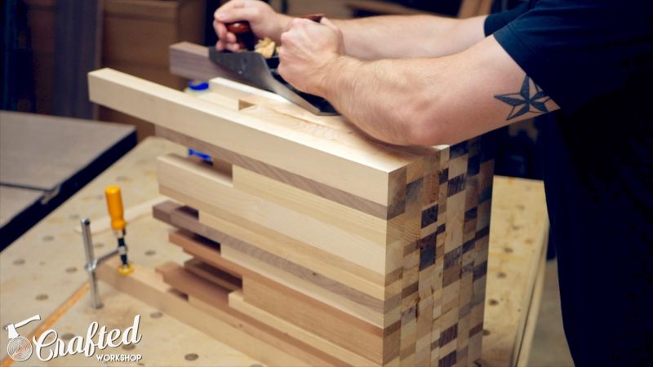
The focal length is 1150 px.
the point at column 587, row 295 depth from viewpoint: 1.90 meters
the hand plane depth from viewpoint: 2.15 meters
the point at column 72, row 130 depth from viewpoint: 2.90 meters
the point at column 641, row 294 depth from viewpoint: 1.84 meters
